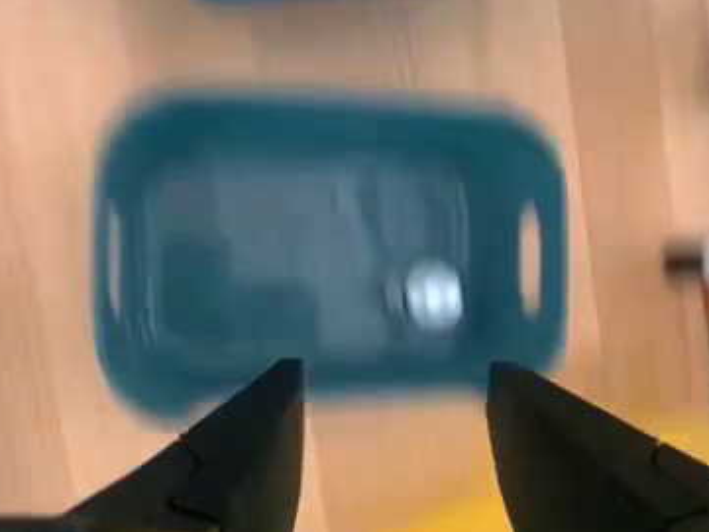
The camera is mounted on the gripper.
What's the minimum gripper opening that fits around the blue tray at column 281, row 199?
Answer:
10.4 cm
I need the length of the blue tray at column 281, row 199.
Answer:
15.7 cm
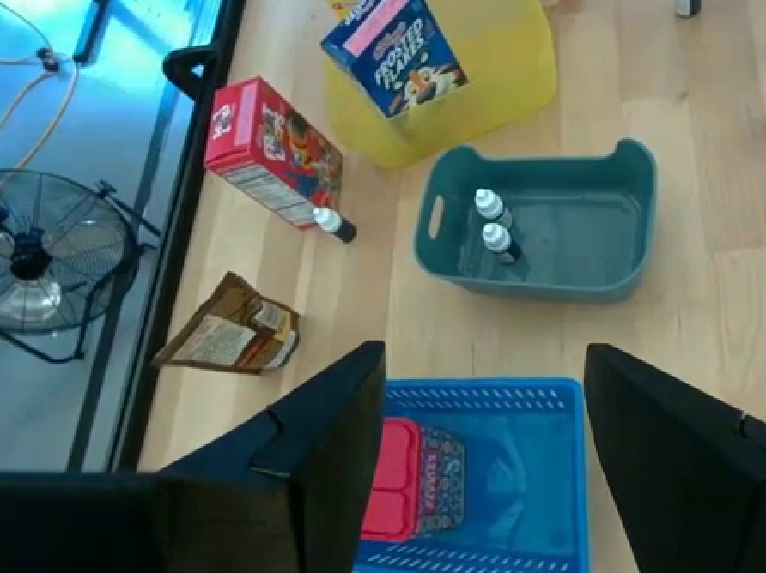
What's the minimum gripper opening that fits around the red carton at column 273, row 155?
Answer:
7.7 cm
I need the length of the red carton at column 273, row 155.
Answer:
12.4 cm
